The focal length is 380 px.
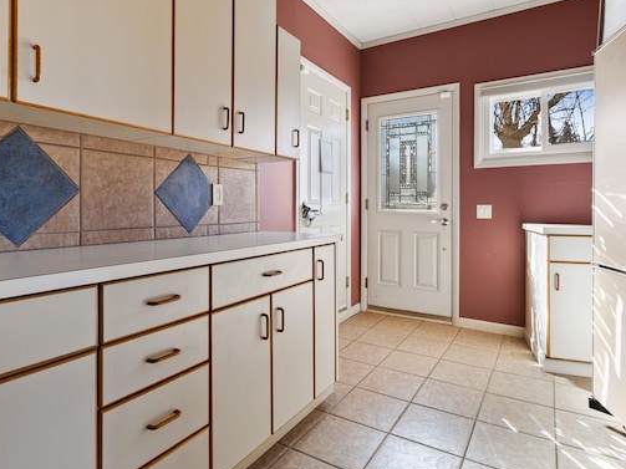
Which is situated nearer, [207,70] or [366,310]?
[207,70]

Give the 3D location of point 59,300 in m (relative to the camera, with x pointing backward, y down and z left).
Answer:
(-0.87, 0.15, 0.59)

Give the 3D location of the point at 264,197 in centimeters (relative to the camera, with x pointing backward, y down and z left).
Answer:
(-255, -26, 33)

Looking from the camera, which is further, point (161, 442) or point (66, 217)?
point (66, 217)

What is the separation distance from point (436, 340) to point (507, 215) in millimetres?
1212

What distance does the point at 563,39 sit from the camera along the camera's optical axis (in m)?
2.97

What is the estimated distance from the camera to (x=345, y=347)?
116 inches

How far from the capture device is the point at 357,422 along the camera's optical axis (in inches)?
76.0

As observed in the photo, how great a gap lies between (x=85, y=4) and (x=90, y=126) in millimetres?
400

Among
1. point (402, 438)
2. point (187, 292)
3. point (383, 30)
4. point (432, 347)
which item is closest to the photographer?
point (187, 292)

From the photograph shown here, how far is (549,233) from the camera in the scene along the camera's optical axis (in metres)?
2.49

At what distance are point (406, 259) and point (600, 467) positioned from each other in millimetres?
2217

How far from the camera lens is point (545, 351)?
256cm

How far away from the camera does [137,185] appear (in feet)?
5.55

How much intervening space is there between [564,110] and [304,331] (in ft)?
9.29

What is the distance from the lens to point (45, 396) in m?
0.86

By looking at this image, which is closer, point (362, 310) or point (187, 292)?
point (187, 292)

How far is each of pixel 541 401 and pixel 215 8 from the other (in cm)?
265

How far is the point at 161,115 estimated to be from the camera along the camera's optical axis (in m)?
1.45

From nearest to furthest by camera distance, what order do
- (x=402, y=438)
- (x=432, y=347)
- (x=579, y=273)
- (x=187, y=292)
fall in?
1. (x=187, y=292)
2. (x=402, y=438)
3. (x=579, y=273)
4. (x=432, y=347)

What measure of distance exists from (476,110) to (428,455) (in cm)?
278

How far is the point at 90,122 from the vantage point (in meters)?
1.30

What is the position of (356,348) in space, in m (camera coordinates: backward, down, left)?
(-2.92, 0.88, -0.33)
